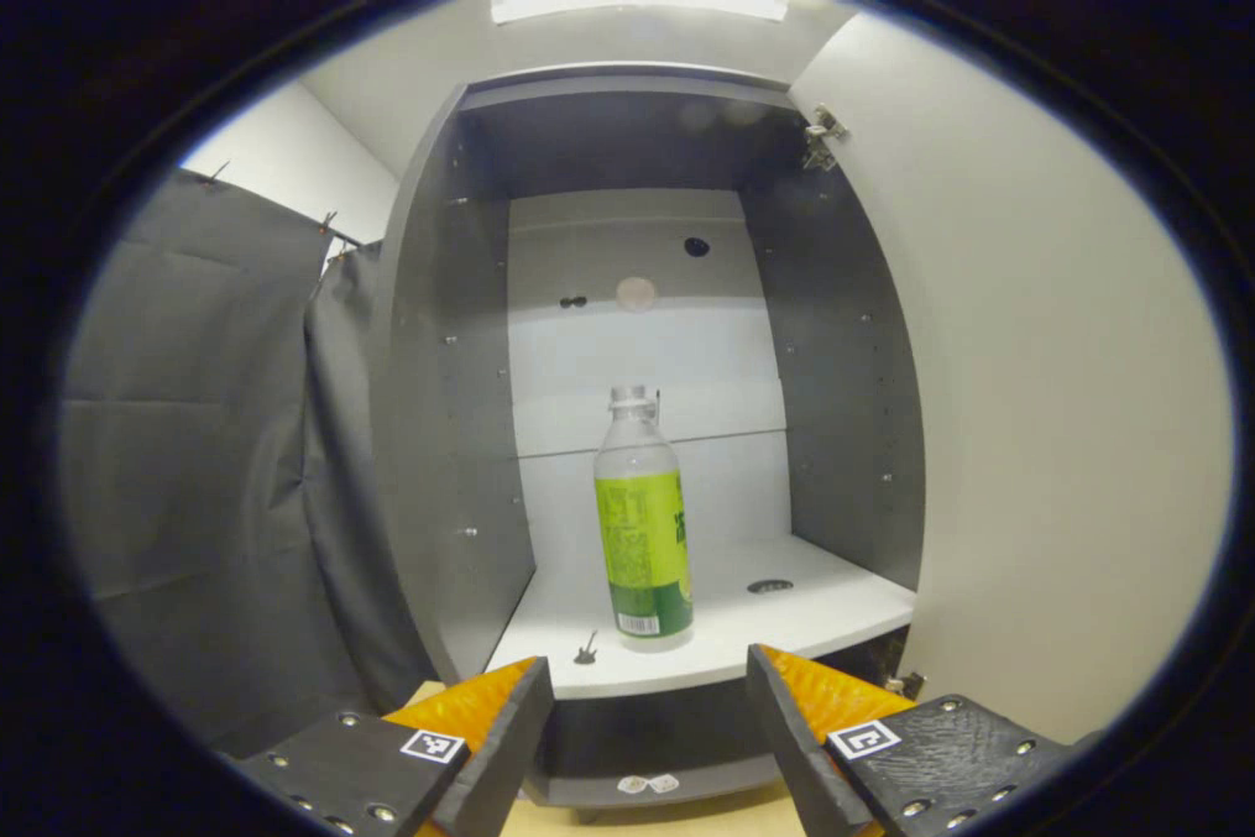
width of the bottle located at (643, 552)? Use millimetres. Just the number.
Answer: 59
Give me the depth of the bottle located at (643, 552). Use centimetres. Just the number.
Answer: 27.2
